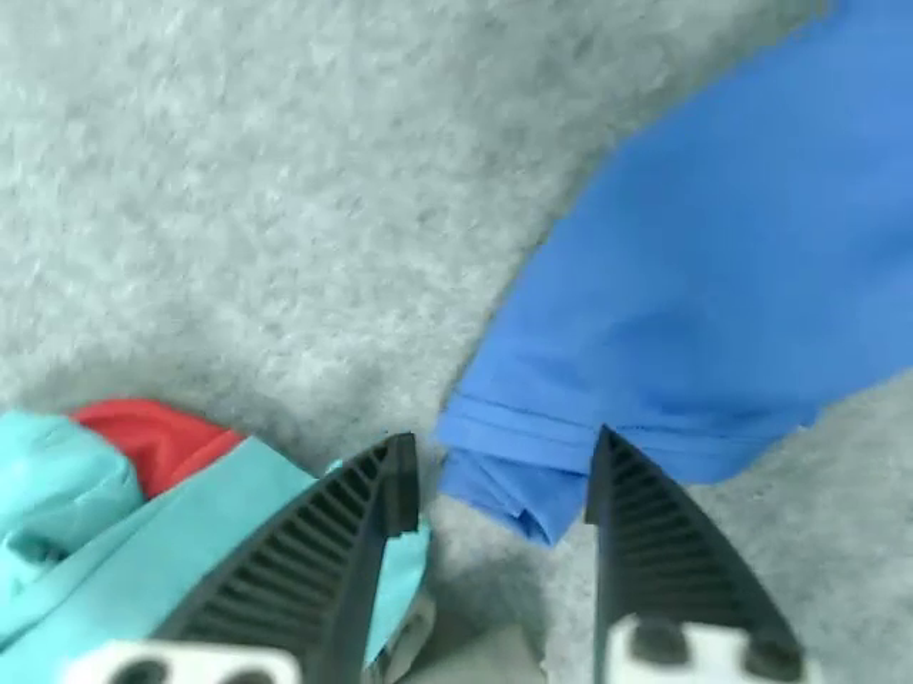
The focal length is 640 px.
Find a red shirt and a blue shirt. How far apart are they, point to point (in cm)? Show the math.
Red shirt: pixel (151, 433), depth ≈ 23.2 cm
Blue shirt: pixel (713, 298), depth ≈ 21.9 cm
Difference across the image ≈ 20.2 cm
Depth difference = 23.2 - 21.9 = 1.3 cm
Straight-line distance = √(difference across the image² + depth difference²) = √(20.2² + 1.3²) = 20.2 cm
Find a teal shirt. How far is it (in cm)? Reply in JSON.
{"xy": [157, 526], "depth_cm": 19.7}
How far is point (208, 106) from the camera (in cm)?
24.0
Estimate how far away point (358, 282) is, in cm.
24.2
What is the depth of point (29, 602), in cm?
17.1
